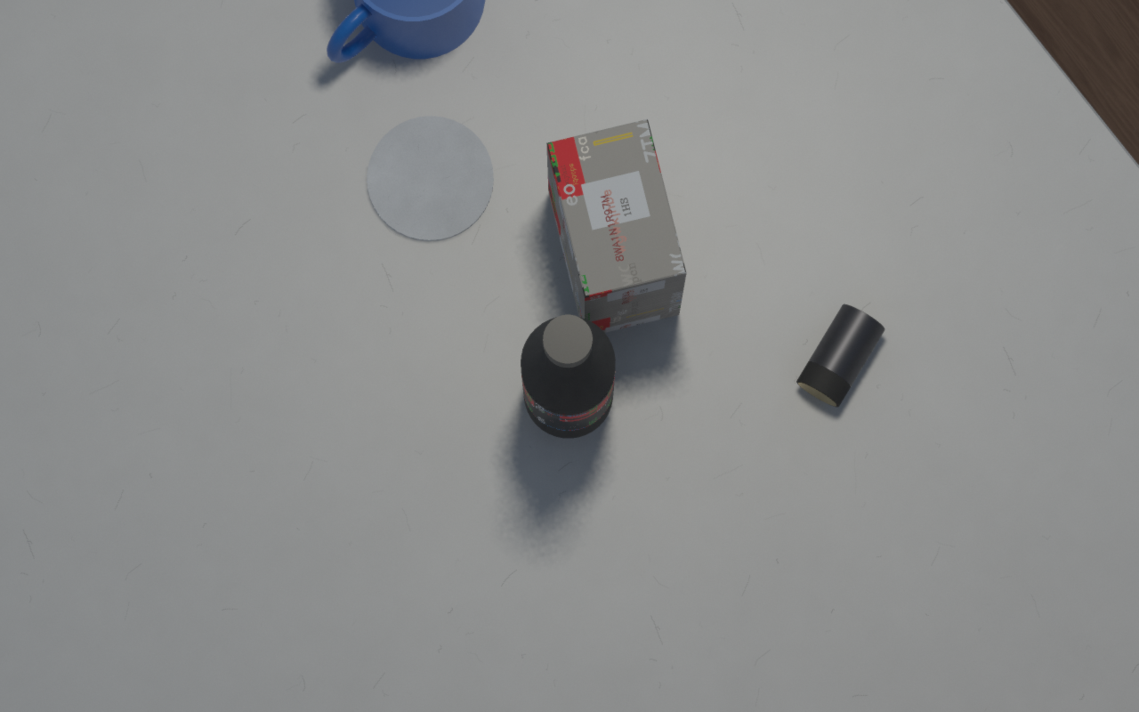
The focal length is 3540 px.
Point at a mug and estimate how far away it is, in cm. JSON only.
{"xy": [407, 28], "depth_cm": 232.2}
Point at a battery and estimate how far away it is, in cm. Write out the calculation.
Pixel: (840, 355)
Edge pixels: (815, 397), (865, 313)
Size in pixels = √((865 − 815)² + (397 − 313)²) = 98 px
Real size ≈ 6.5 cm
Distance = focal length × real size / size in pixels = 3540 × 6.5 / 98 = 234.8 cm
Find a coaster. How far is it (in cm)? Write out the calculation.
Pixel: (430, 178)
Edge pixels: (374, 150), (486, 206)
Size in pixels = √((486 − 374)² + (206 − 150)²) = 125 px
Real size ≈ 8.5 cm
Distance = focal length × real size / size in pixels = 3540 × 8.5 / 125 = 240.7 cm
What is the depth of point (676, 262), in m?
2.22
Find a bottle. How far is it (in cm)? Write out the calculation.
Pixel: (568, 376)
Edge pixels: (521, 376), (614, 376)
Size in pixels = 614 − 521 = 93 px
Real size ≈ 5.8 cm
Distance = focal length × real size / size in pixels = 3540 × 5.8 / 93 = 220.8 cm
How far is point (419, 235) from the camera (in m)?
2.38
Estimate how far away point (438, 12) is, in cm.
230.5
